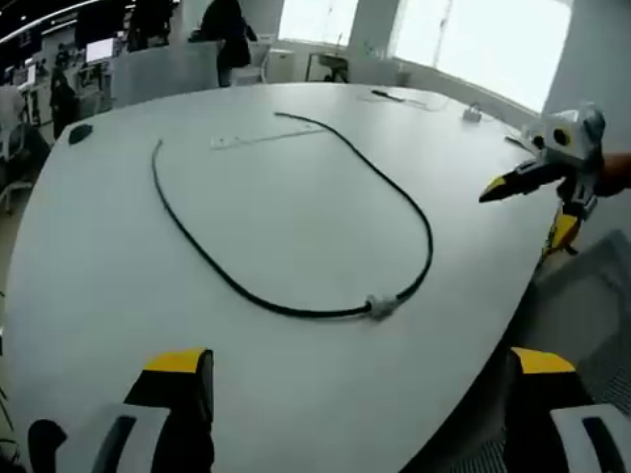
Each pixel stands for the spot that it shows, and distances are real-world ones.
spatial distance the spot at pixel (305, 426) to the spot at pixel (289, 0) ... 216 inches
the spot at pixel (552, 100) camera distance ... 57 inches
estimated depth of the spot at pixel (305, 426) ... 7 inches
depth separation the spot at pixel (576, 260) to the spot at pixel (318, 127) ... 17 inches
range to the spot at pixel (488, 379) ... 9 inches
camera depth of the spot at pixel (327, 9) ... 122 inches
the spot at pixel (576, 260) to the spot at pixel (488, 379) dist ... 9 inches
